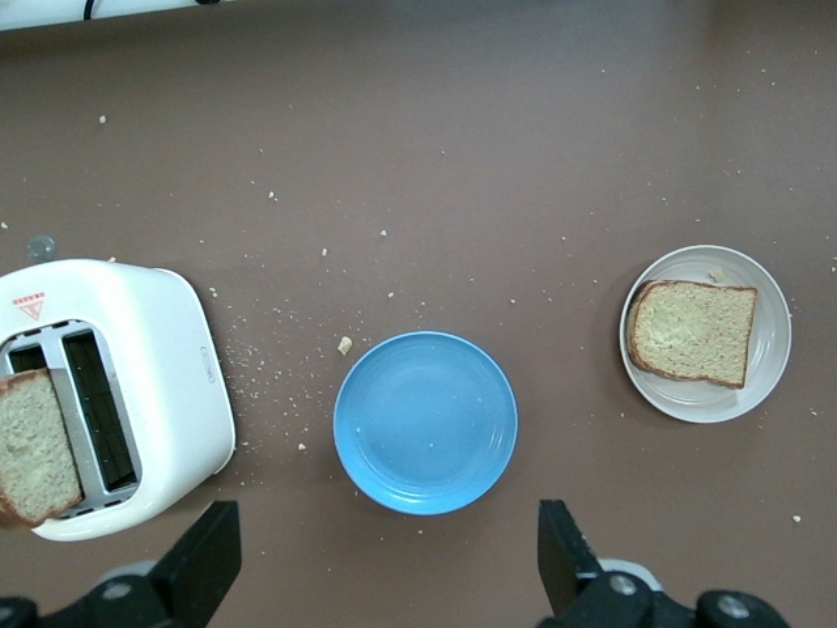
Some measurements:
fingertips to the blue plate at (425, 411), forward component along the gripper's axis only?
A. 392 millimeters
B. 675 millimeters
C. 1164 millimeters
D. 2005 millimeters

A.

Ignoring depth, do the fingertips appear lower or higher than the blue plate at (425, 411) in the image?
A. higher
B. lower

B.

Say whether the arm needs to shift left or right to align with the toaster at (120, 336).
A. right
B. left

B.

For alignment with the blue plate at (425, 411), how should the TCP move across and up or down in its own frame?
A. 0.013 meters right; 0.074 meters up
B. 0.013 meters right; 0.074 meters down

B.

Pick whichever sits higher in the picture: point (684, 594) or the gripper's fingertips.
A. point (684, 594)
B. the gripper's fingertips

B.

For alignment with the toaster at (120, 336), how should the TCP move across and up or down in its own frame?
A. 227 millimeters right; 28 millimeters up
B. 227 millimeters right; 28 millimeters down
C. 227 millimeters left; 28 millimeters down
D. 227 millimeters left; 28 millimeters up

D.

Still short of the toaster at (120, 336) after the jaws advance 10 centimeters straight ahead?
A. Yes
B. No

A.

